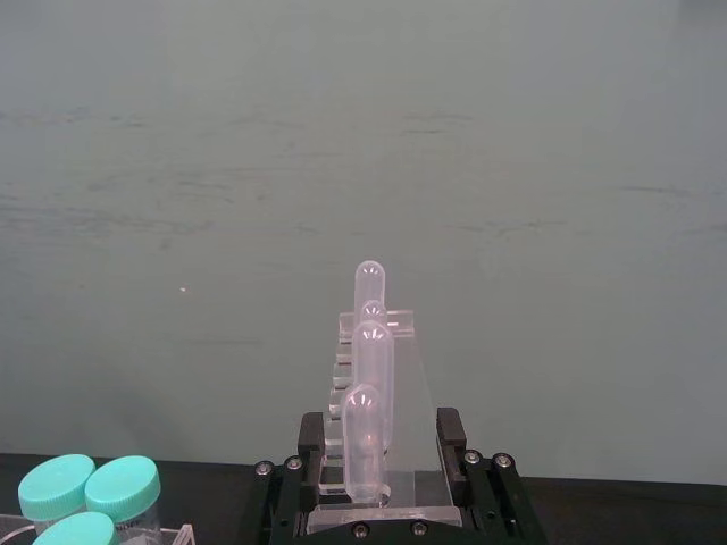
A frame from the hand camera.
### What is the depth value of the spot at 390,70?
52.3 cm.

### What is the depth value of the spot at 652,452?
69.4 cm.

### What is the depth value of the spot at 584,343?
63.0 cm.

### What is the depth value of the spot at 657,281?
58.9 cm.

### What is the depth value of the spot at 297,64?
52.7 cm.

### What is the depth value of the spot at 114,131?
57.2 cm.

